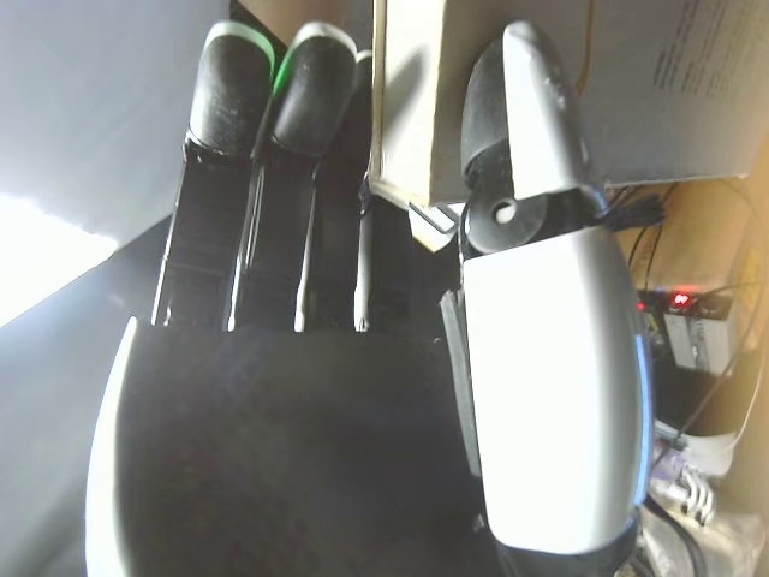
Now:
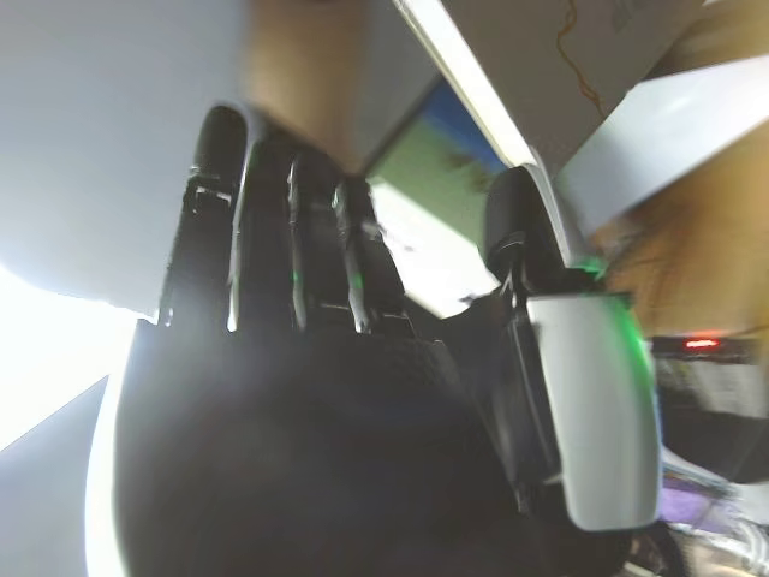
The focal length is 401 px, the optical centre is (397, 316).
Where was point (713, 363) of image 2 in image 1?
[683, 318]
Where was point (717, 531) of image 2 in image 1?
[663, 478]
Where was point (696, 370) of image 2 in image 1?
[666, 324]
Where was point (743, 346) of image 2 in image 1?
[714, 302]
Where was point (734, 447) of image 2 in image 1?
[690, 401]
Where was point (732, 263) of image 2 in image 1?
[716, 219]
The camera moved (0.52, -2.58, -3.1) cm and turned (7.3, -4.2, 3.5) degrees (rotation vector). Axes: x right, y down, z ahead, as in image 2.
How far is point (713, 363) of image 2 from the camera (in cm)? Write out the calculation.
Same point in image 1: (683, 318)
Lens distortion: too large to triangulate
Depth by eye ~ 69.1 cm
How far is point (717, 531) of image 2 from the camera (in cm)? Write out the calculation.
Same point in image 1: (663, 478)
Lens distortion: too large to triangulate
Depth by eye ~ 85.9 cm
